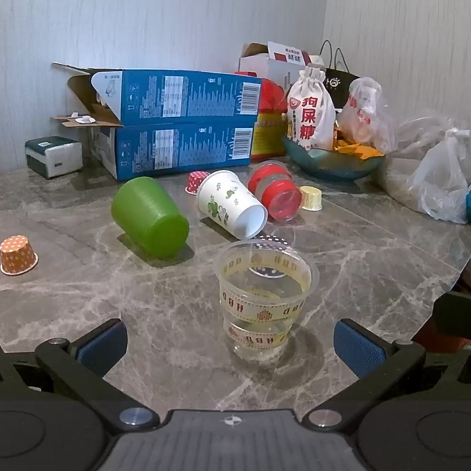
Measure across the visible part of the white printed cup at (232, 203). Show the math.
Real size: about 5.7 cm
Opposite edges: (214, 221), (248, 190)
Apparent size = sqrt((248 - 214)^2 + (221 - 190)^2) = 46 px
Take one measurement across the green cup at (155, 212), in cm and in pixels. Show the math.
Real size: about 6.1 cm
Opposite edges: (130, 237), (171, 198)
Apparent size = sqrt((171 - 130)^2 + (237 - 198)^2) = 57 px
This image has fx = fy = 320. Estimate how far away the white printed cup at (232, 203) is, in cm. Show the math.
Distance from the camera = focal length * real size / apparent size = 320 * 5.7 / 46 = 39.7 cm
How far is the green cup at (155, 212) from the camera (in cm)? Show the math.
Distance from the camera = focal length * real size / apparent size = 320 * 6.1 / 57 = 34.2 cm
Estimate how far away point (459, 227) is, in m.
0.529
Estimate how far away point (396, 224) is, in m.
0.500
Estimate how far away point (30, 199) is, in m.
0.464
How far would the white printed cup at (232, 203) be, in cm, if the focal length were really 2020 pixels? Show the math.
Distance from the camera = focal length * real size / apparent size = 2020 * 5.7 / 46 = 250.3 cm
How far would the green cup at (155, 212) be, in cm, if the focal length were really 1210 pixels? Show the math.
Distance from the camera = focal length * real size / apparent size = 1210 * 6.1 / 57 = 129.5 cm
